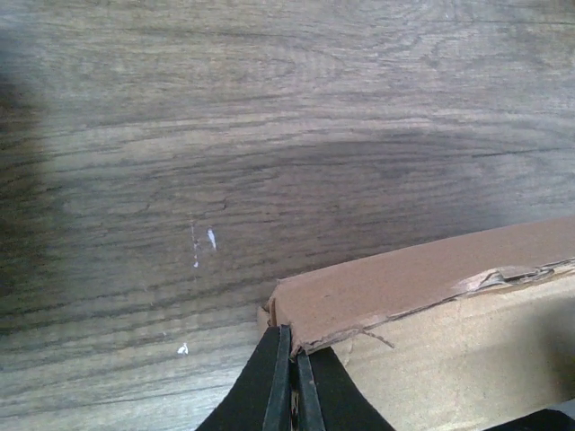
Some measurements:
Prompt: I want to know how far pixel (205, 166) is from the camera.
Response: It's about 8.6 in away.

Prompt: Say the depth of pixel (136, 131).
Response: Its depth is about 8.5 in.

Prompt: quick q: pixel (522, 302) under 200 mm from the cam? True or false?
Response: True

